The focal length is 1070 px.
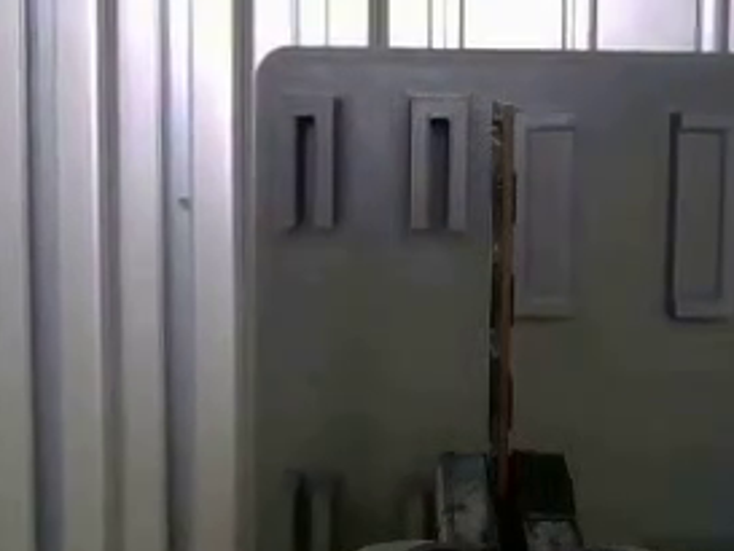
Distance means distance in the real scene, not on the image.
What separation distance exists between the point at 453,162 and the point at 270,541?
11.9 centimetres

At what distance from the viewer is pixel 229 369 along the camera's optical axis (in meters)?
0.32

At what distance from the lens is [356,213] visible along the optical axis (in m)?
0.31

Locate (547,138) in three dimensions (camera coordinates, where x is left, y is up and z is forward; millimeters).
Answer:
(-51, 39, 294)

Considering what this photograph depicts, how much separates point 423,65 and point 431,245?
5.2 centimetres

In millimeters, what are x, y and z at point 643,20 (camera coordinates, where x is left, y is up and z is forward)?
(-81, 75, 303)

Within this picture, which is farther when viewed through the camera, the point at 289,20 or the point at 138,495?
the point at 138,495

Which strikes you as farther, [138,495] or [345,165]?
[138,495]

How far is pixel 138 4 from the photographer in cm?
30.8

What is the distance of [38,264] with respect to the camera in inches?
12.65

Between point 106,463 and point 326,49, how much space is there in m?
0.14

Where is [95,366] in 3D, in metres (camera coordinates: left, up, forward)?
(0.081, -0.027, 0.325)

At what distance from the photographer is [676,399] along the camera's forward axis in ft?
1.03

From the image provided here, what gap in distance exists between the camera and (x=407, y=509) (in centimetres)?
31.4

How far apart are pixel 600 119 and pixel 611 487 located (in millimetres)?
109

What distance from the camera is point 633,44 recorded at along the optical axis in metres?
0.30

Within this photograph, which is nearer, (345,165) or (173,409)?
(345,165)

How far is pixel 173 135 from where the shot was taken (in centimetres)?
31.6

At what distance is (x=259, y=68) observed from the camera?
11.81 inches

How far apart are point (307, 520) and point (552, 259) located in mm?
100

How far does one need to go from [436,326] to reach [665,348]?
6.7 cm
